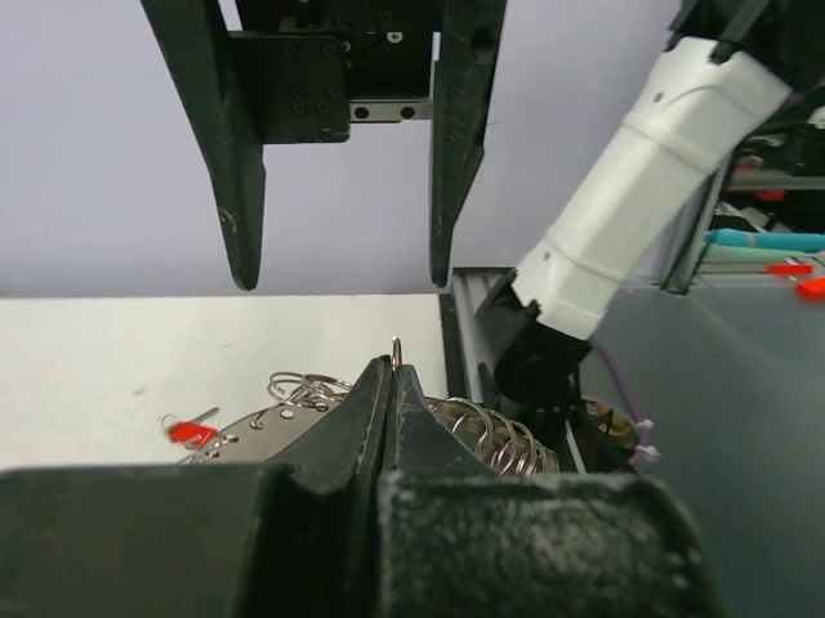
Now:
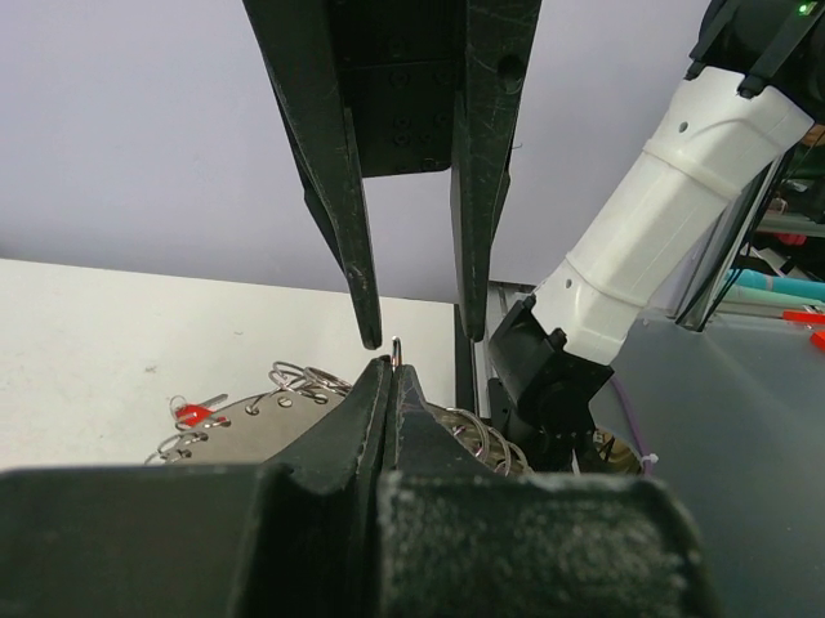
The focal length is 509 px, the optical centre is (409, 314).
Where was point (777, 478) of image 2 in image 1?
[773, 430]
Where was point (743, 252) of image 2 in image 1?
[719, 212]
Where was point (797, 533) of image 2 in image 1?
[796, 482]
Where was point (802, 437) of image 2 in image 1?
[794, 387]
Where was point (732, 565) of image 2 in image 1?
[735, 521]
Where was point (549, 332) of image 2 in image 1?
[525, 304]
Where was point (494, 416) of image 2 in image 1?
[486, 399]
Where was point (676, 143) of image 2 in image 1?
moved
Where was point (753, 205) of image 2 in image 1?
[723, 164]
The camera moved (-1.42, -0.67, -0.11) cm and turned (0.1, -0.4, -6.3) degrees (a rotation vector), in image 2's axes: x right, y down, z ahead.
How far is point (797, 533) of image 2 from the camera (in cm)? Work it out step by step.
Match in image 1: (796, 482)
Lens distortion: small
With the camera's turn undone = (796, 482) rotated by (-0.1, 0.4, 6.3) degrees = (781, 526)
Parallax in x = 781 − 797 = -16 px
Pixels from centre = 781 − 409 = 372 px
Depth = (focal length × move right − pixels from centre × move ahead) / parallax = (509 × (-1.42) − 372 × (-0.11)) / (-16) = (-722.78 − (-40.92)) / (-16) = -681.86 / (-16) = 42.6 cm
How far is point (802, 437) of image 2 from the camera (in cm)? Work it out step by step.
Match in image 1: (794, 387)
Lens distortion: small
With the camera's turn undone = (794, 387) rotated by (-0.1, 0.4, 6.3) degrees = (789, 431)
Parallax in x = 789 − 802 = -13 px
Pixels from centre = 789 − 409 = 380 px
Depth = (focal length × move right − pixels from centre × move ahead) / parallax = (509 × (-1.42) − 380 × (-0.11)) / (-13) = (-722.78 − (-41.8)) / (-13) = -680.98 / (-13) = 52.4 cm
